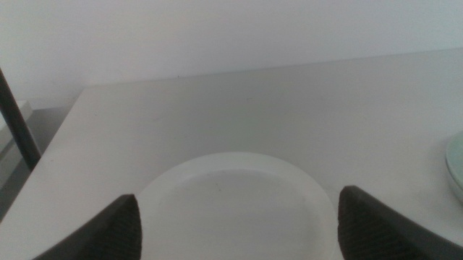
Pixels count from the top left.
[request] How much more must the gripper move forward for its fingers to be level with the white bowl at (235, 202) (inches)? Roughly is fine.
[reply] 7 in.
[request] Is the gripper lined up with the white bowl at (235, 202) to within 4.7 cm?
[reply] No.
